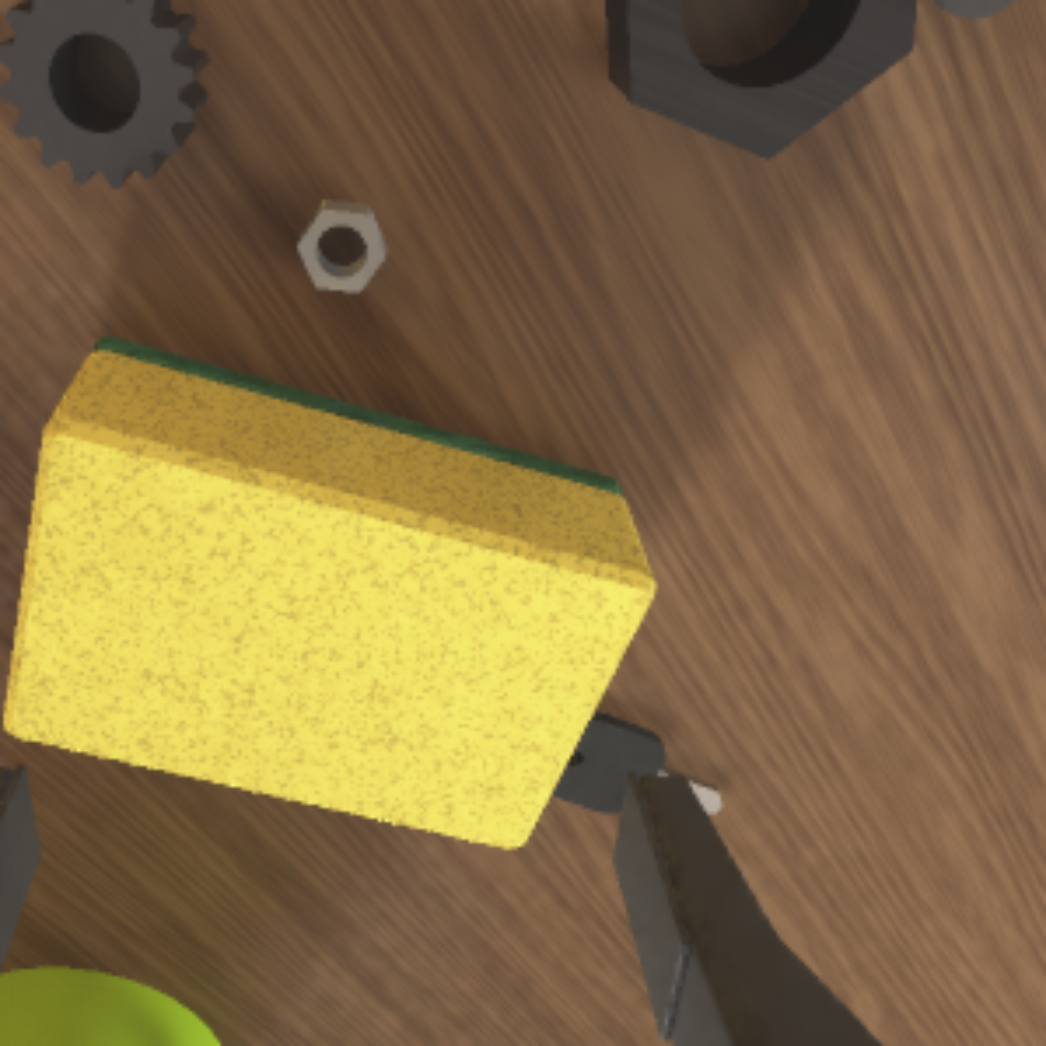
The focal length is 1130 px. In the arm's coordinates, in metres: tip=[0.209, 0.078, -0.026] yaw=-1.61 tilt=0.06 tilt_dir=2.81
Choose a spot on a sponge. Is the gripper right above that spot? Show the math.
Sponge: at (316, 596)
Where the gripper would land: (340, 627)
Offset right in the picture ≈ -0.004 m
Offset up in the picture ≈ 0.006 m
Picture right, in the arm's axes = (cos(yaw), sin(yaw)) = (cos(-1.61), sin(-1.61)) = (-0.039, -0.999)
Picture up, in the arm's axes = (-sin(yaw), cos(yaw)) = (0.999, -0.039)
Move = offset right × picture right + offset up × picture up = -0.004 × (-0.039, -0.999) + 0.006 × (0.999, -0.039) = (0.006, 0.004) m
New position = tip + move = (0.209, 0.078) + (0.006, 0.004) = (0.215, 0.082) m
Length of the move = √(0.006² + 0.004²) = 0.007 m
Lined up (within 0.02 m)? 0.007 < 0.02, so yes
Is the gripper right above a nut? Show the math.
Nut: at (330, 271)
Where the gripper would land: (340, 627)
Offset right in the picture ≈ -0.003 m
Offset up in the picture ≈ 0.050 m
Picture right, in the arm's axes = (cos(yaw), sin(yaw)) = (cos(-1.61), sin(-1.61)) = (-0.039, -0.999)
Picture up, in the arm's axes = (-sin(yaw), cos(yaw)) = (0.999, -0.039)
Move = offset right × picture right + offset up × picture up = -0.003 × (-0.039, -0.999) + 0.050 × (0.999, -0.039) = (0.050, 0.001) m
New position = tip + move = (0.209, 0.078) + (0.050, 0.001) = (0.259, 0.079) m
Length of the move = √(0.050² + 0.001²) = 0.050 m
Lined up (within 0.02 m)? 0.050 ≥ 0.02, so no
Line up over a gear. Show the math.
Gear: at (64, 92)
Where the gripper would land: (340, 627)
Offset right in the picture ≈ -0.043 m
Offset up in the picture ≈ 0.077 m
Picture right, in the arm's axes = (cos(yaw), sin(yaw)) = (cos(-1.61), sin(-1.61)) = (-0.039, -0.999)
Picture up, in the arm's axes = (-sin(yaw), cos(yaw)) = (0.999, -0.039)
Move = offset right × picture right + offset up × picture up = -0.043 × (-0.039, -0.999) + 0.077 × (0.999, -0.039) = (0.079, 0.040) m
New position = tip + move = (0.209, 0.078) + (0.079, 0.040) = (0.288, 0.118) m
Length of the move = √(0.079² + 0.040²) = 0.089 m
Lined up to begin with (within 0.02 m)? 0.089 ≥ 0.02, so no
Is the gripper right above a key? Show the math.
Key: at (610, 760)
Where the gripper would land: (340, 627)
Offset right in the picture ≈ 0.059 m
Offset up in the picture ≈ -0.058 m
Picture right, in the arm's axes = (cos(yaw), sin(yaw)) = (cos(-1.61), sin(-1.61)) = (-0.039, -0.999)
Picture up, in the arm's axes = (-sin(yaw), cos(yaw)) = (0.999, -0.039)
Move = offset right × picture right + offset up × picture up = 0.059 × (-0.039, -0.999) + (-0.058) × (0.999, -0.039) = (-0.060, -0.057) m
New position = tip + move = (0.209, 0.078) + (-0.060, -0.057) = (0.149, 0.021) m
Length of the move = √((-0.060)² + (-0.057)²) = 0.083 m
Lined up (within 0.02 m)? 0.083 ≥ 0.02, so no
